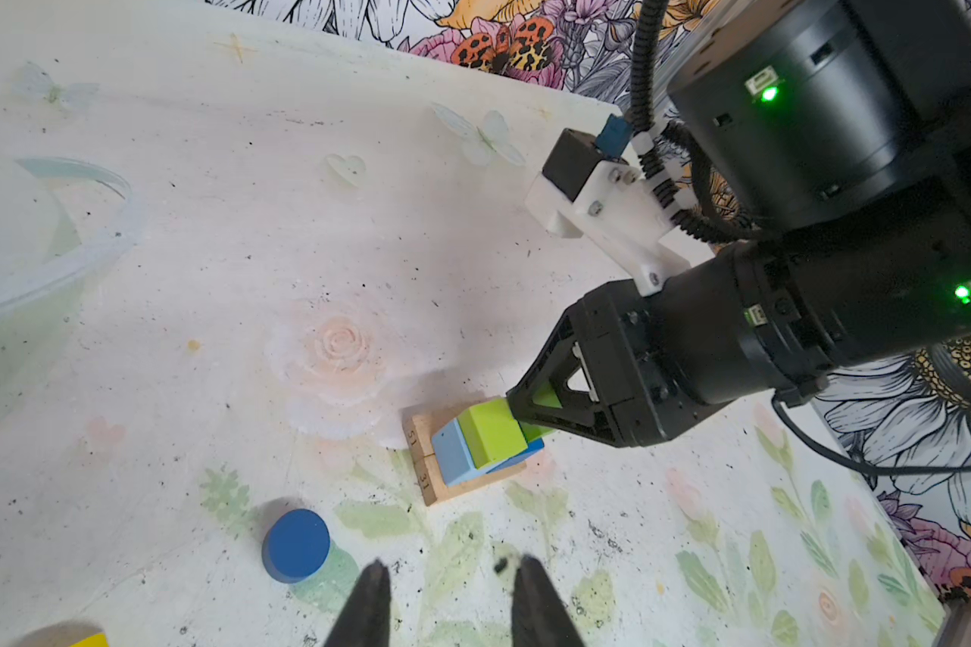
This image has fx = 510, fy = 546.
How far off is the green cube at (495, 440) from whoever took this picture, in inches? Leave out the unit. 11.1
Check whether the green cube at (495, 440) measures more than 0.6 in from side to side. yep
